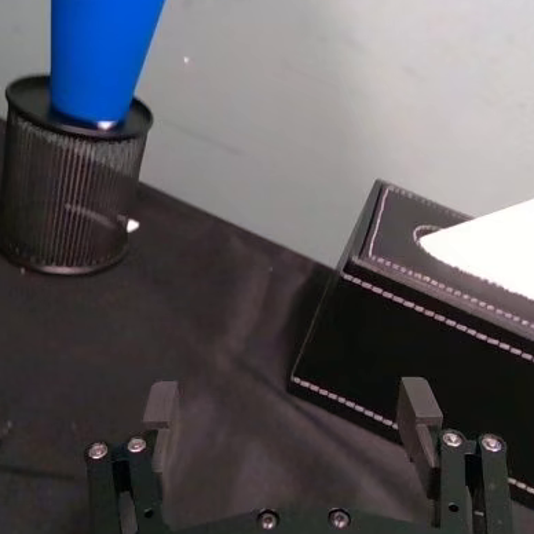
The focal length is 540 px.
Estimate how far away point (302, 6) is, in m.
0.618
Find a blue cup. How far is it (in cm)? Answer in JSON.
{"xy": [108, 0], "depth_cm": 26.4}
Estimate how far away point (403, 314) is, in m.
0.262
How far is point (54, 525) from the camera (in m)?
0.206
